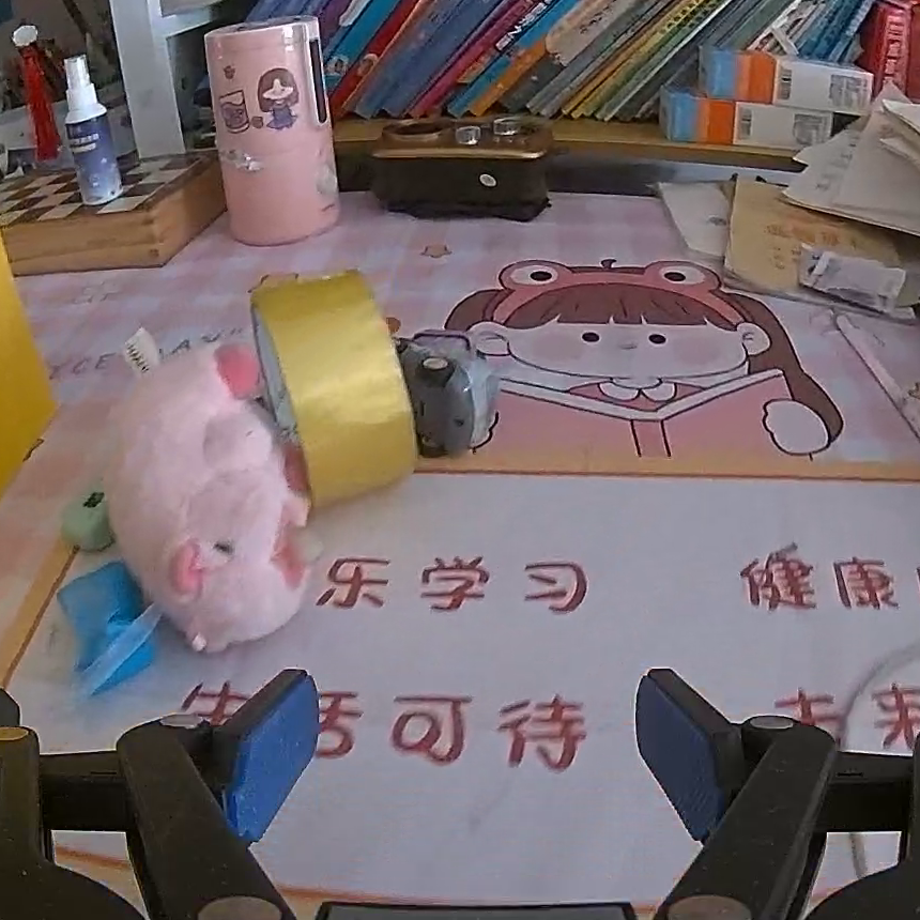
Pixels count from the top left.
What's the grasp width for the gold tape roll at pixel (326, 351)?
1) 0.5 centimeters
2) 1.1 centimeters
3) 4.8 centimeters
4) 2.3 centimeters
3
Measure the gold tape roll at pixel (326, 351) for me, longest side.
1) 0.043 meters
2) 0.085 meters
2
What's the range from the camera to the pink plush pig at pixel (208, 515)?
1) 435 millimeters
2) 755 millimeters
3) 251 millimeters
3
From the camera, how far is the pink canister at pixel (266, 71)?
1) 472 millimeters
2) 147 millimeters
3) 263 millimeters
1
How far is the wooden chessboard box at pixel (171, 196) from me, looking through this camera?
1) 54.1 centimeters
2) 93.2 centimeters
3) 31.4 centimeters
1
